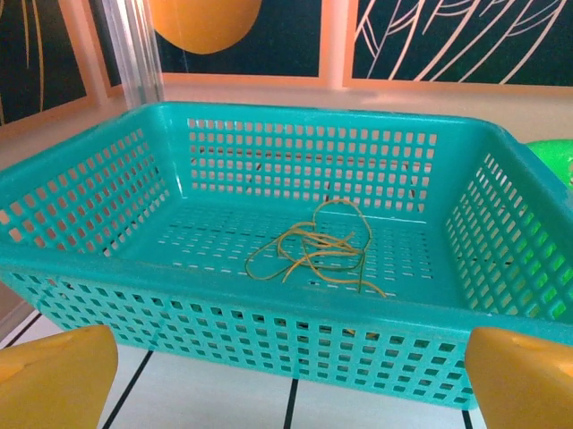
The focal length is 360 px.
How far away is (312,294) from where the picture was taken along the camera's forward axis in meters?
0.139

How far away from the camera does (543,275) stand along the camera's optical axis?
0.190m

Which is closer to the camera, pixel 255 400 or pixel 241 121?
pixel 255 400

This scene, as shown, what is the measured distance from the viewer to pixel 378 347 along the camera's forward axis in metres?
0.159

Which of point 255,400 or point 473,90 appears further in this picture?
point 473,90

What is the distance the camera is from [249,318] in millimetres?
165

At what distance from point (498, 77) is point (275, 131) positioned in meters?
0.278

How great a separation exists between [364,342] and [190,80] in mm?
440

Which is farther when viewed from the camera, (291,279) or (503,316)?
(291,279)

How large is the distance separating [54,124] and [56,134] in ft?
0.033

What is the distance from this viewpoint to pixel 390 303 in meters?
0.134

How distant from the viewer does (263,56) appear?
0.451 metres

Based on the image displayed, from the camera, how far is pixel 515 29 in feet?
1.265

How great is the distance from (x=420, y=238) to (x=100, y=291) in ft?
0.899

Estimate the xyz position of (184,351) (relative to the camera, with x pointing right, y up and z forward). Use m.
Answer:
(-0.063, -0.085, 0.221)

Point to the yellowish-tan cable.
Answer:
[313, 246]

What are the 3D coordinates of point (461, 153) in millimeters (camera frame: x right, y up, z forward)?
(161, 58, 321)

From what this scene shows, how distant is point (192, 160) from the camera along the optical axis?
1.265ft
